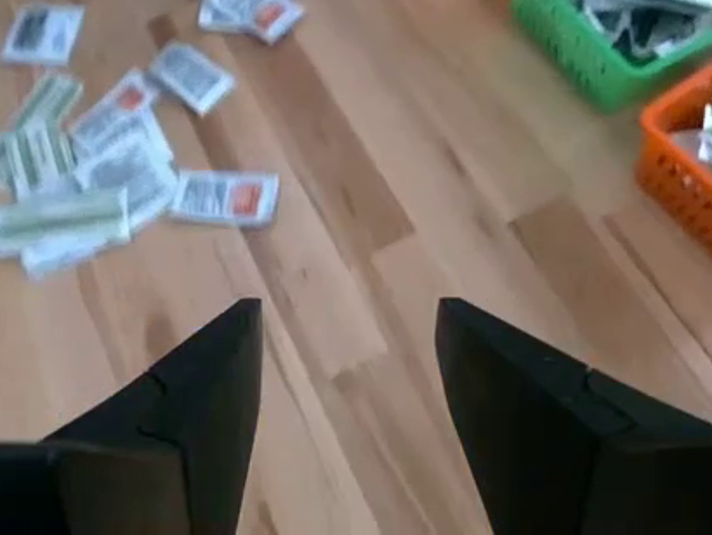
Input: gripper to the white packet at <44, 32> move?? left right up down fwd back
Round it. Tell me briefly.
Output: You'd move 0.20 m left, 0.04 m up and 0.34 m forward.
Input: Which direction, left or right, aligns the end effector with the green-and-white strip packet at <82, 216>? Tell me briefly.
Output: Should be left.
Input: What advance is still needed to bring the fingertips level with the green-and-white strip packet at <82, 216>? Round it. Tell me briefly.
Output: 0.22 m or so.
